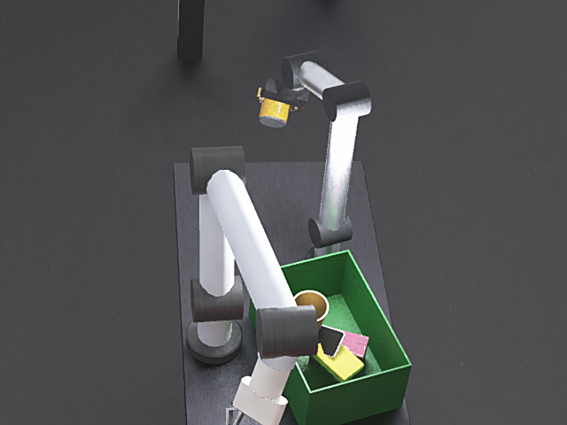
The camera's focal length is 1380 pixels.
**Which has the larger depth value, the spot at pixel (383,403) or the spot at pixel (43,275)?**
The spot at pixel (43,275)

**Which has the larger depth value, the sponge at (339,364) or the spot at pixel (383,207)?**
The spot at pixel (383,207)

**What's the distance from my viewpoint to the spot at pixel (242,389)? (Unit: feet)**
10 ft

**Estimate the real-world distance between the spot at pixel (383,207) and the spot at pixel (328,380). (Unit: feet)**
5 ft

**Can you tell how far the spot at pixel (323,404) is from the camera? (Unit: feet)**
11 ft

